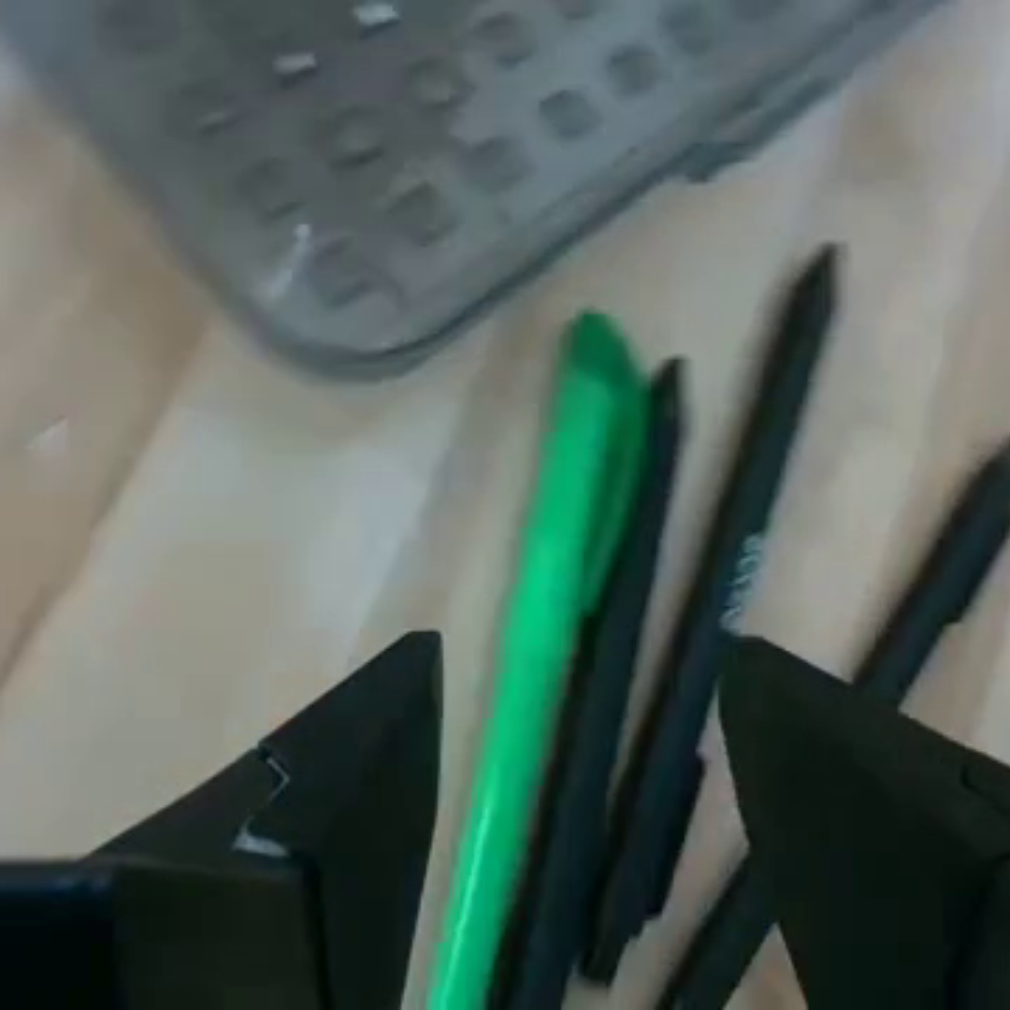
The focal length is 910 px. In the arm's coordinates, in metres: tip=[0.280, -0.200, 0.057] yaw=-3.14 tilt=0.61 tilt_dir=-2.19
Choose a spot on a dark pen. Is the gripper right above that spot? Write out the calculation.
Dark pen: at (621, 677)
Where the gripper would land: (450, 663)
Error right in the image ≈ 0.030 m
Error up in the image ≈ -0.002 m
Image right, in the arm's axes = (cos(yaw), sin(yaw)) = (cos(-3.14), sin(-3.14)) = (-1.000, -0.002)
Image up, in the arm's axes = (-sin(yaw), cos(yaw)) = (0.002, -1.000)
Move = error right * image right + error up * image up = 0.030 * (-1.000, -0.002) + (-0.002) * (0.002, -1.000) = (-0.030, 0.002) m
New position = tip + move = (0.280, -0.200) + (-0.030, 0.002) = (0.250, -0.198) m
Distance to move = sqrt((-0.030)^2 + 0.002^2) = 0.030 m
Lined up (within 0.02 m)? 0.030 >= 0.02, so no
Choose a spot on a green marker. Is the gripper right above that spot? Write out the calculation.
Green marker: at (537, 618)
Where the gripper would land: (450, 663)
Error right in the image ≈ 0.014 m
Error up in the image ≈ 0.008 m
Image right, in the arm's axes = (cos(yaw), sin(yaw)) = (cos(-3.14), sin(-3.14)) = (-1.000, -0.002)
Image up, in the arm's axes = (-sin(yaw), cos(yaw)) = (0.002, -1.000)
Move = error right * image right + error up * image up = 0.014 * (-1.000, -0.002) + 0.008 * (0.002, -1.000) = (-0.014, -0.008) m
New position = tip + move = (0.280, -0.200) + (-0.014, -0.008) = (0.266, -0.208) m
Distance to move = sqrt((-0.014)^2 + (-0.008)^2) = 0.016 m
Lined up (within 0.02 m)? 0.016 < 0.02, so yes
